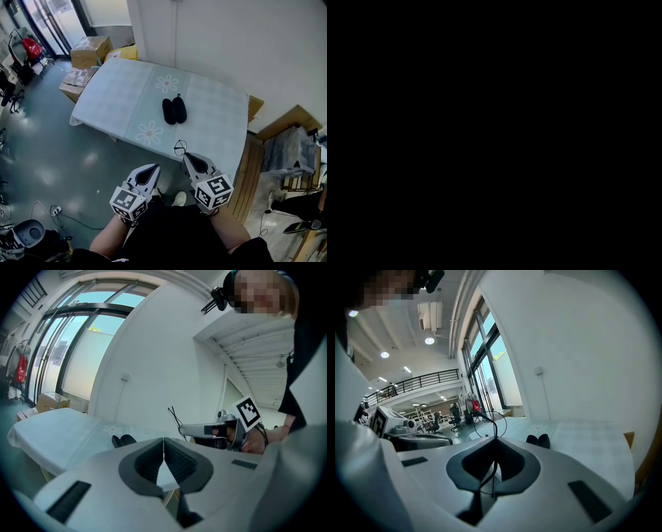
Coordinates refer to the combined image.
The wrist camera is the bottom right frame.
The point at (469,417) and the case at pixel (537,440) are 13 ft apart.
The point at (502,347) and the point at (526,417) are 5 ft apart.
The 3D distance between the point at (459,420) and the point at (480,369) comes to 9 ft.
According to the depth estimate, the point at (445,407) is 14 ft from the camera.
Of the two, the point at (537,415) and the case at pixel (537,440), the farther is the point at (537,415).
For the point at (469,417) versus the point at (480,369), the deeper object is the point at (469,417).
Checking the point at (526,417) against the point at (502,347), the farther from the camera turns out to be the point at (502,347).
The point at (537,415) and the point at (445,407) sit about 17 ft from each other.
